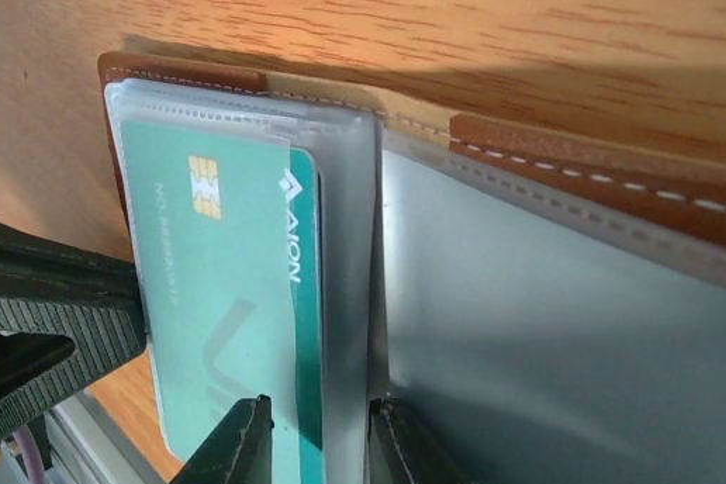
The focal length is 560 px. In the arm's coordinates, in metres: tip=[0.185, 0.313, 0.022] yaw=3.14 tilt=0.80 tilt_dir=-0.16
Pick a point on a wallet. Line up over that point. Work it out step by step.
Wallet: pixel (569, 291)
Spot straight below the gripper: (324, 424)
Gap right in the image ≈ 0.034 m
Gap up in the image ≈ 0.035 m
Image right, in the arm's axes = (cos(yaw), sin(yaw)) = (cos(3.14), sin(3.14)) = (-1.000, 0.002)
Image up, in the arm's axes = (-sin(yaw), cos(yaw)) = (-0.002, -1.000)
Move = gap right × image right + gap up × image up = 0.034 × (-1.000, 0.002) + 0.035 × (-0.002, -1.000) = (-0.034, -0.035) m
Target = tip + move = (0.185, 0.313) + (-0.034, -0.035) = (0.151, 0.278) m
Distance to move = √((-0.034)² + (-0.035)²) = 0.049 m
Lined up already (within 0.02 m)? 0.049 ≥ 0.02, so no
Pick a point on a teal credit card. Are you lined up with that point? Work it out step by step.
Teal credit card: pixel (225, 221)
Spot straight below the gripper: (324, 424)
Gap right in the image ≈ -0.022 m
Gap up in the image ≈ 0.033 m
Image right, in the arm's axes = (cos(yaw), sin(yaw)) = (cos(3.14), sin(3.14)) = (-1.000, 0.002)
Image up, in the arm's axes = (-sin(yaw), cos(yaw)) = (-0.002, -1.000)
Move = gap right × image right + gap up × image up = -0.022 × (-1.000, 0.002) + 0.033 × (-0.002, -1.000) = (0.022, -0.033) m
Target = tip + move = (0.185, 0.313) + (0.022, -0.033) = (0.207, 0.280) m
Distance to move = √(0.022² + (-0.033)²) = 0.040 m
Lined up (within 0.02 m)? 0.040 ≥ 0.02, so no
